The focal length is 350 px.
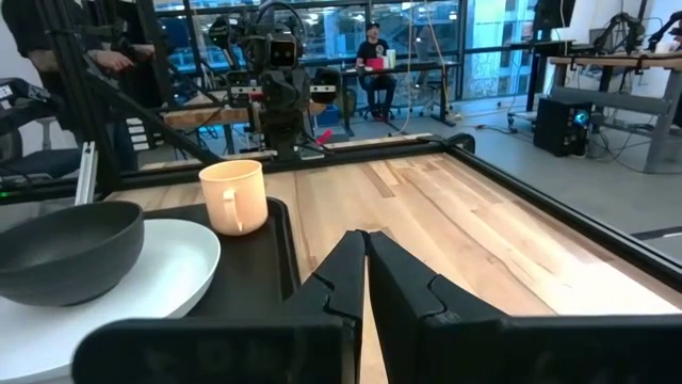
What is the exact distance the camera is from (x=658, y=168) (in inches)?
106.65

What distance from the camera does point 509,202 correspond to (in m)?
0.539

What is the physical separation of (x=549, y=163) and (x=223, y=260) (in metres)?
3.254

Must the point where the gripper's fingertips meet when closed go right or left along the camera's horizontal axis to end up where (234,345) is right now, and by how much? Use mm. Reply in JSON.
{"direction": "left", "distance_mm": 21}

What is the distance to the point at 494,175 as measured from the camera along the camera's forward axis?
2.055ft

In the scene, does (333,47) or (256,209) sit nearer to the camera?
(256,209)

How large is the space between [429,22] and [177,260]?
4576 mm

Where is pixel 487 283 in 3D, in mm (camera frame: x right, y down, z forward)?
(157, 97, 366)

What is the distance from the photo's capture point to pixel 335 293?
66 millimetres

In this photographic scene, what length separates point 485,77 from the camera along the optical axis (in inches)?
183.16

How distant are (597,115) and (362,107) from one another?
2655mm

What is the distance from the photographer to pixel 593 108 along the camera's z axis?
124.57 inches

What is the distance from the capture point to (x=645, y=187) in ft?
8.016

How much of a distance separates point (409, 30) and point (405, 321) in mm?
4697

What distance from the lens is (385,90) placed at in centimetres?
446.6

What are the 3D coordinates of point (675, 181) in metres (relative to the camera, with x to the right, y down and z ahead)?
(2.439, -0.071, 2.492)

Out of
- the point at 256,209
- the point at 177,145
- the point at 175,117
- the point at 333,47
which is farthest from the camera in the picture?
the point at 333,47

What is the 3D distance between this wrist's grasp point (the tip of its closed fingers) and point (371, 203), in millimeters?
466

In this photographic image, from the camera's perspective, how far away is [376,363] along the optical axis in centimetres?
29.4

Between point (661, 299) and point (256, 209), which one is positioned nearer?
point (661, 299)

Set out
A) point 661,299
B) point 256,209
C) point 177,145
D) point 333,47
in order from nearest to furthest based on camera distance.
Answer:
point 661,299, point 256,209, point 177,145, point 333,47

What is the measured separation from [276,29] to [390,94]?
4086 mm

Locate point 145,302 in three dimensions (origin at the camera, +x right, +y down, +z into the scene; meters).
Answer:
(-0.206, 0.117, 0.365)

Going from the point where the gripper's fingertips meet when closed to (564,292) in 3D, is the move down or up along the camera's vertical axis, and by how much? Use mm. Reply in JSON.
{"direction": "down", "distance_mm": 82}

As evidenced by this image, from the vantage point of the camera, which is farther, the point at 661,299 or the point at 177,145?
the point at 177,145

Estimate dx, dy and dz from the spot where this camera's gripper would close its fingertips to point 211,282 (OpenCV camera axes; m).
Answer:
(-0.158, 0.086, 0.290)

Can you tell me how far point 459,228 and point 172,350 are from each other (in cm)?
47.8
